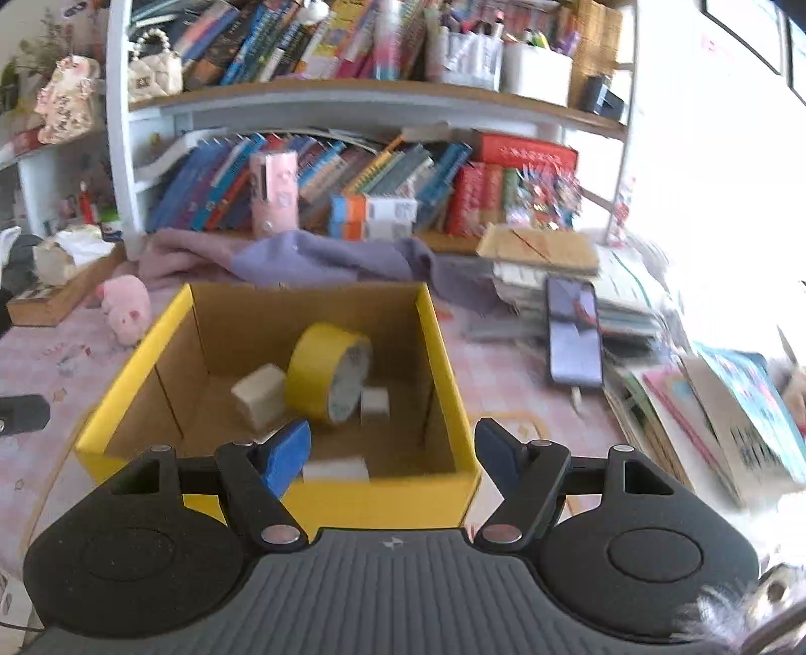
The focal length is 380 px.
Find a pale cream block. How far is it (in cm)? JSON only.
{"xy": [259, 396], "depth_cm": 32.4}
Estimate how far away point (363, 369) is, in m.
0.359
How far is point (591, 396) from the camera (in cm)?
40.2
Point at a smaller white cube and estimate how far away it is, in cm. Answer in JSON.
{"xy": [375, 405], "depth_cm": 34.2}
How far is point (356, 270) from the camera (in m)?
0.593
